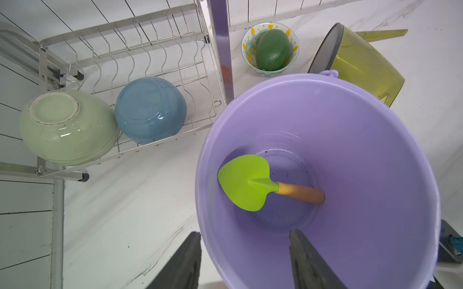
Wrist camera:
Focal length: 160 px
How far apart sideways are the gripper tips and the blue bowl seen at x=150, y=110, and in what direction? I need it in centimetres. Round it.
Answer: left: 14
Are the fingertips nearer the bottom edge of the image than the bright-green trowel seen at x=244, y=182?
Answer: yes
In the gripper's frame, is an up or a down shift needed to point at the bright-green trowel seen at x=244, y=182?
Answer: down
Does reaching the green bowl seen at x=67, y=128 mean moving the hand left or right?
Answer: left
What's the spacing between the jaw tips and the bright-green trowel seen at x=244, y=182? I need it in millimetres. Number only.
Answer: 113
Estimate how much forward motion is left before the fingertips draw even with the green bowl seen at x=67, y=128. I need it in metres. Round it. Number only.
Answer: 0.14
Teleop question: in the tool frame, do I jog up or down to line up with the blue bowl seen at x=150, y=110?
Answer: up
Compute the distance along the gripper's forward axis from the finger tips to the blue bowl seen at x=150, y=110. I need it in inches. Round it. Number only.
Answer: 7
